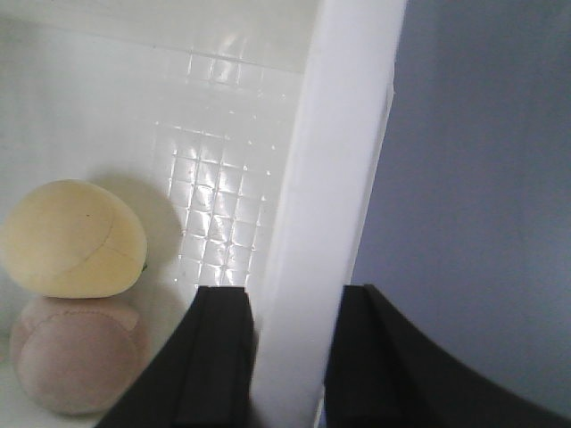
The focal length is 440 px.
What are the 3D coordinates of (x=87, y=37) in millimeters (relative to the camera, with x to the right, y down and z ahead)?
(-145, -119, 327)

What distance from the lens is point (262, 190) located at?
32.7 cm

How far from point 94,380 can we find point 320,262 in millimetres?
233

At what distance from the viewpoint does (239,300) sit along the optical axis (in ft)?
0.33

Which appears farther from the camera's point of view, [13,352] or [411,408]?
[13,352]

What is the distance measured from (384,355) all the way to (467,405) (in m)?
0.02

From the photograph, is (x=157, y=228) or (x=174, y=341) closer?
(x=174, y=341)

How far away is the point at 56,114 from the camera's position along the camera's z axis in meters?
0.34

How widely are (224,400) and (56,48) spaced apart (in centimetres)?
33.8

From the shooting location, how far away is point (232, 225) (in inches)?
13.02

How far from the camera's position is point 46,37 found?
33.1 centimetres

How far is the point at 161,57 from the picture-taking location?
1.055 ft

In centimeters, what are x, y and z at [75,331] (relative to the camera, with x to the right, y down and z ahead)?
(-12.6, 8.0, 26.8)

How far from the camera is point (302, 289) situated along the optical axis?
0.282ft

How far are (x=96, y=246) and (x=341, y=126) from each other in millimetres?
228

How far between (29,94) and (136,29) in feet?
0.35

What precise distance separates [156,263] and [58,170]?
10.4cm

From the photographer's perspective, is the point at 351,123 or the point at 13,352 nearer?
the point at 351,123

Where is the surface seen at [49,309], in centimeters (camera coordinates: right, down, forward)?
(-14.6, 6.9, 27.7)

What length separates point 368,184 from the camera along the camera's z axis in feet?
0.28

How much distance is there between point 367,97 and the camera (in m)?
0.09
